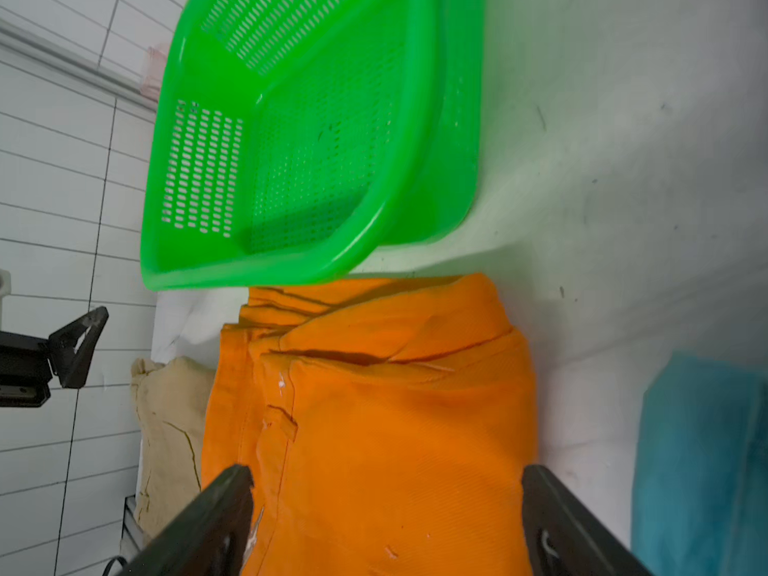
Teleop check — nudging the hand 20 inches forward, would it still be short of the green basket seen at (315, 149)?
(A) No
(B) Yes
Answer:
(A) No
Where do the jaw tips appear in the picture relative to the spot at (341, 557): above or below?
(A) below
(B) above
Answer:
(B) above
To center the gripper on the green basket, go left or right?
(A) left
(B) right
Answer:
(A) left
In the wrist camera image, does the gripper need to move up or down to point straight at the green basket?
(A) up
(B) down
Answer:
(A) up
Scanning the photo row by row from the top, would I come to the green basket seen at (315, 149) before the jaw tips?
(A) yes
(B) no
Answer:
(A) yes
